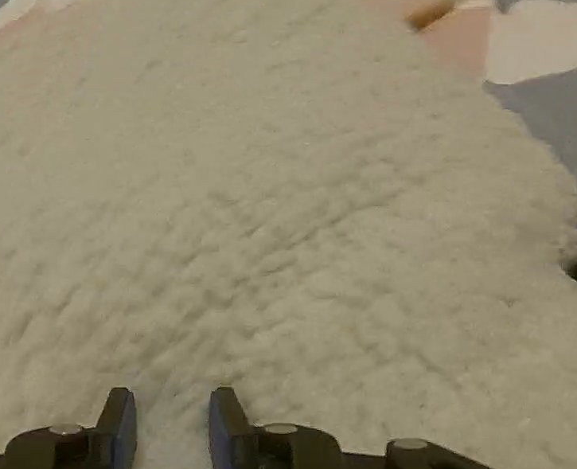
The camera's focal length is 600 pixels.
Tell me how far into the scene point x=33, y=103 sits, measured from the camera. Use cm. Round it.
23 centimetres
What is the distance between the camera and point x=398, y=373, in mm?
153 millimetres
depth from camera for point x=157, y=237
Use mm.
182 millimetres
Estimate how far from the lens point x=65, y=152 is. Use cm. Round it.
21 centimetres
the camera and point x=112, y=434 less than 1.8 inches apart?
No
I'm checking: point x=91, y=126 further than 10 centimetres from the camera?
Yes
